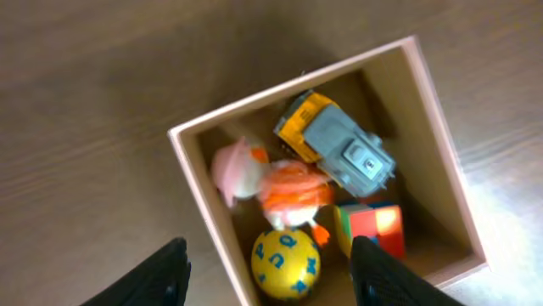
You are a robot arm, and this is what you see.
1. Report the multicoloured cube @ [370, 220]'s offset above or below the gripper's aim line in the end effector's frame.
Down: 9.3 cm
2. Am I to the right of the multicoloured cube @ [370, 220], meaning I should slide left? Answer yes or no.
No
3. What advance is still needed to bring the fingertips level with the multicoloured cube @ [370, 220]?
12.8 cm
